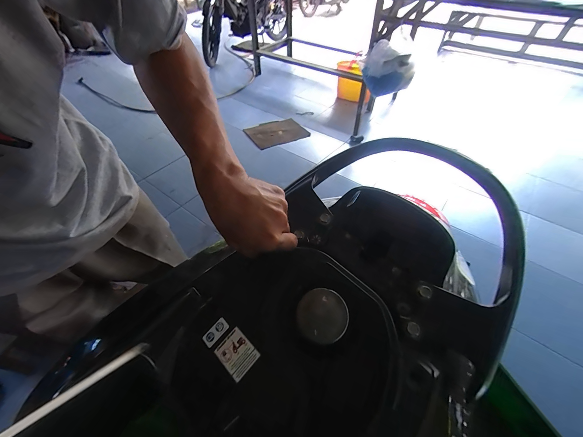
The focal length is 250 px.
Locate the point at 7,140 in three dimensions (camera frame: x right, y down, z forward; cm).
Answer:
(-21.3, -5.9, 18.8)

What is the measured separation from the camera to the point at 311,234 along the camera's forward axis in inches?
13.37

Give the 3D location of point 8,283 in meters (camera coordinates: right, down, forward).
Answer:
(-0.404, 0.093, 0.359)

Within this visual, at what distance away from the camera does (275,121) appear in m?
2.317

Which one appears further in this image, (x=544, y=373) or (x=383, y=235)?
(x=544, y=373)

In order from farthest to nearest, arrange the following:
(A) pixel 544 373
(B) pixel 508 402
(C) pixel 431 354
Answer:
(A) pixel 544 373 > (B) pixel 508 402 > (C) pixel 431 354

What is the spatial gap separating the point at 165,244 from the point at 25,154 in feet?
1.245

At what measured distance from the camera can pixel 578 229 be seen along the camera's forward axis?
59.87 inches

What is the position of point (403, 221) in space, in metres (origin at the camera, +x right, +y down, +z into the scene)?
(0.149, 0.004, 0.333)

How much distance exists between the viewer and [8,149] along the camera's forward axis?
194 millimetres

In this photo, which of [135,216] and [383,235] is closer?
[383,235]

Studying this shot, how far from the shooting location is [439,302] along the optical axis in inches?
10.61

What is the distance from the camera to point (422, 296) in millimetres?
273

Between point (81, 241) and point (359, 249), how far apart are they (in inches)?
16.48

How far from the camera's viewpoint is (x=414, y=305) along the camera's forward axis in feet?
0.899

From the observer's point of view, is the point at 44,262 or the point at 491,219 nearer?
the point at 44,262

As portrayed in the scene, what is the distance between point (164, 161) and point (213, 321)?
220.5 cm

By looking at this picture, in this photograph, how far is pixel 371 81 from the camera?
1.623 metres

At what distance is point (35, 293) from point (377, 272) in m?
0.513

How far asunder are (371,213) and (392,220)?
0.029 meters

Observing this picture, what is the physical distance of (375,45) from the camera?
147.0cm

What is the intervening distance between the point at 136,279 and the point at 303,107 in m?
2.522

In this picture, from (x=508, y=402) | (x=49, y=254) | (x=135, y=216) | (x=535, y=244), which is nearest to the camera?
(x=49, y=254)
